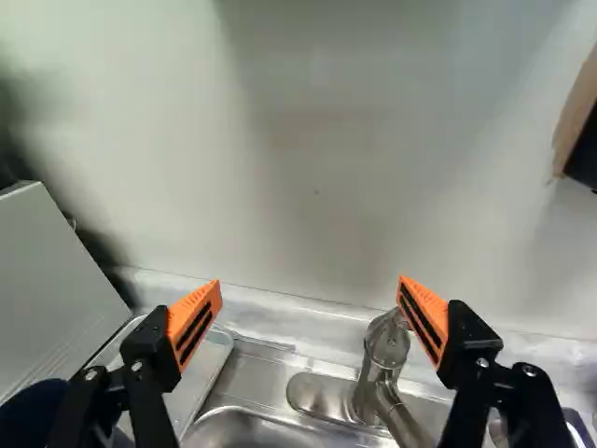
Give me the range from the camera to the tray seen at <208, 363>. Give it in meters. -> About 0.402 m.
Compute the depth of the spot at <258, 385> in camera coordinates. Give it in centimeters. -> About 37.3 cm.
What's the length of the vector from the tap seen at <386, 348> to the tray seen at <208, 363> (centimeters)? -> About 32.9 cm.
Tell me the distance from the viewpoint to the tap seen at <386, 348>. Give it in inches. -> About 9.3 in.
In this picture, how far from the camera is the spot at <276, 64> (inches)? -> About 8.7 in.
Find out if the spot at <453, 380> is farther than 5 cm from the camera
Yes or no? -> Yes.
